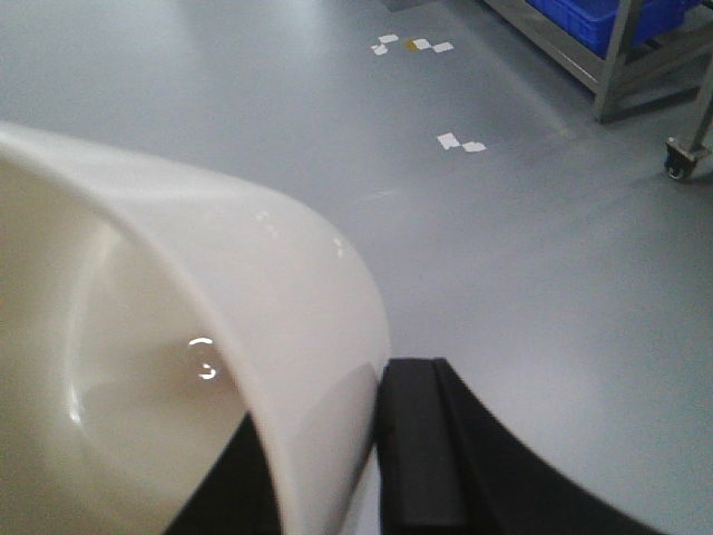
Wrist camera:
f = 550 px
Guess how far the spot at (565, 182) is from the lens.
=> About 146.3 centimetres.
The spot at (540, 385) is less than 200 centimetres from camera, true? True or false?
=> True.
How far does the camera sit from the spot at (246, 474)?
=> About 8.3 centimetres.
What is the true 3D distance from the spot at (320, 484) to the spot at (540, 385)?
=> About 111.5 centimetres.
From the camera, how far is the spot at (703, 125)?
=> About 129.3 centimetres.
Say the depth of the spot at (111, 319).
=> About 17.8 centimetres.
